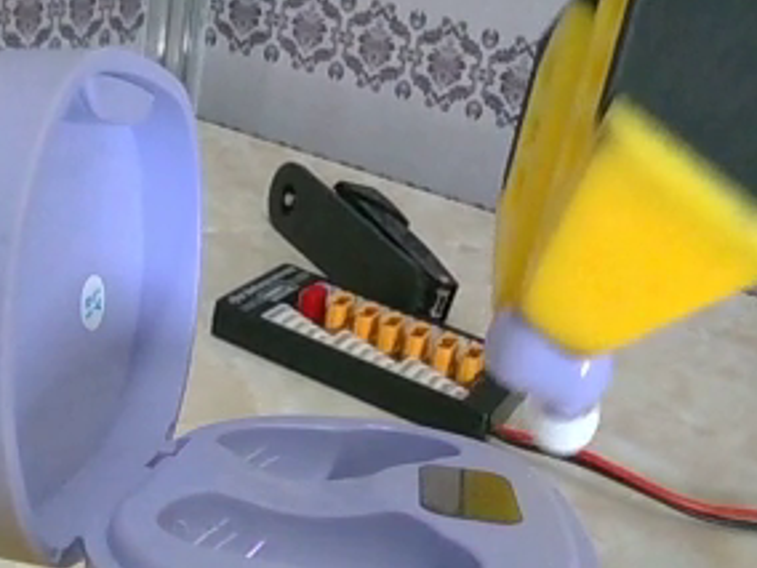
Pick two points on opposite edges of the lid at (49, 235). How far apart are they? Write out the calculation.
Physical span ≈ 3.6 cm
Edge pixels: (25, 557), (64, 52)
Span in pixels = √((64 - 25)² + (557 - 52)²) = 507 px
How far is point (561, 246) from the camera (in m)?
0.16
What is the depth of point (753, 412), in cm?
52.4
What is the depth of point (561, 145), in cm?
18.1
